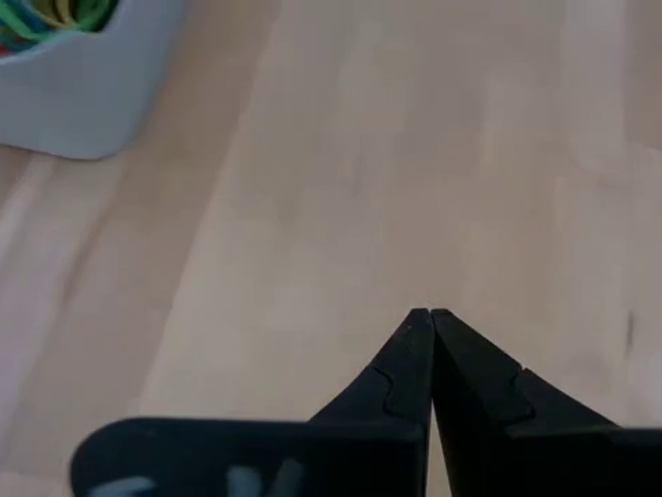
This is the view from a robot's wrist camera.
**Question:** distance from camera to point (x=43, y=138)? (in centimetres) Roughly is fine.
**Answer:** 23cm

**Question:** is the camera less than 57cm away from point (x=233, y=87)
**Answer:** yep

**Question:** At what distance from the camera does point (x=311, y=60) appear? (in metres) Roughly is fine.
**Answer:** 0.28m

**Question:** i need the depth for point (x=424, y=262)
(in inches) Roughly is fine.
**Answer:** 9in

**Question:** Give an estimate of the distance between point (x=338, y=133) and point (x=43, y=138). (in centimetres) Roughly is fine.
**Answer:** 15cm

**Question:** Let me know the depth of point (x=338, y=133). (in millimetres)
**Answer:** 260mm

